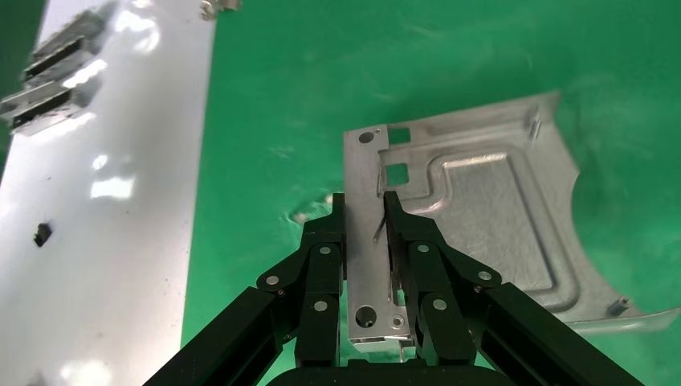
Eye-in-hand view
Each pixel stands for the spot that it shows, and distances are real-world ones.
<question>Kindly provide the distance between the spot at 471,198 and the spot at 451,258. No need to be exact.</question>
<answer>around 0.09 m</answer>
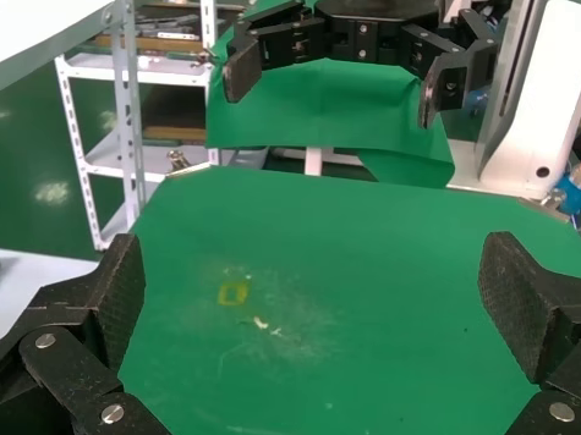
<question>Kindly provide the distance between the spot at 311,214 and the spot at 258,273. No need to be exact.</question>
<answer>around 0.15 m</answer>
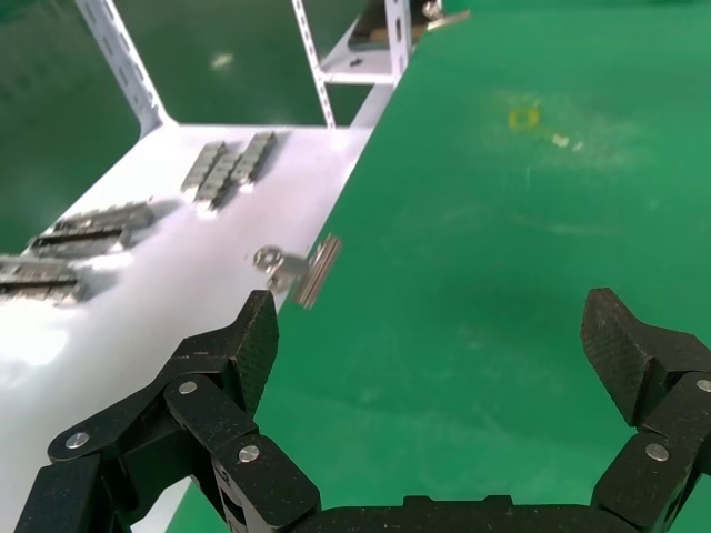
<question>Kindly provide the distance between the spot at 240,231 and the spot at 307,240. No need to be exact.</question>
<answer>around 0.10 m</answer>
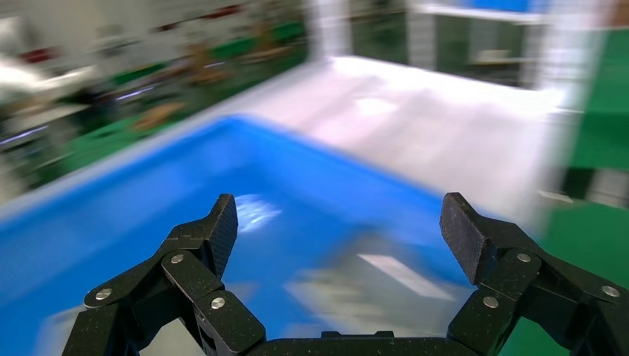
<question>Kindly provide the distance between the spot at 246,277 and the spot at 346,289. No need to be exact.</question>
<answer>around 0.12 m</answer>
